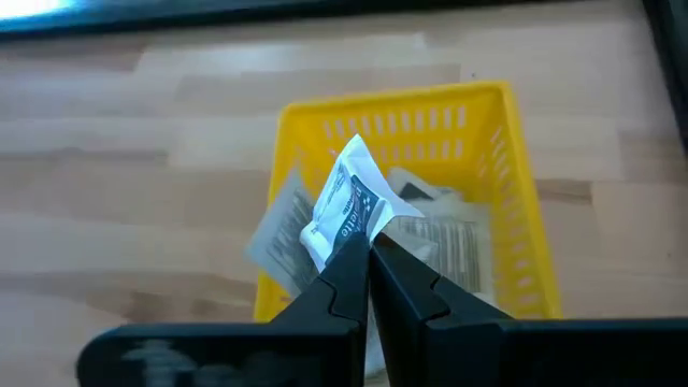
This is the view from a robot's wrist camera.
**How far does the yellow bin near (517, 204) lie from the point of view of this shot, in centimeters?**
14.8 cm.

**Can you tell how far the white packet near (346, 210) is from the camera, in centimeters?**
Looks like 12.9 cm.

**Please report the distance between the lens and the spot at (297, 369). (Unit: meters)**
Close to 0.034 m.

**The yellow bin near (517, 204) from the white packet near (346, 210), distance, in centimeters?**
Roughly 7.5 cm in a straight line.

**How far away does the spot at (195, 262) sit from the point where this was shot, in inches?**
Its depth is about 8.8 in.

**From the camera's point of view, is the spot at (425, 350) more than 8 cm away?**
no

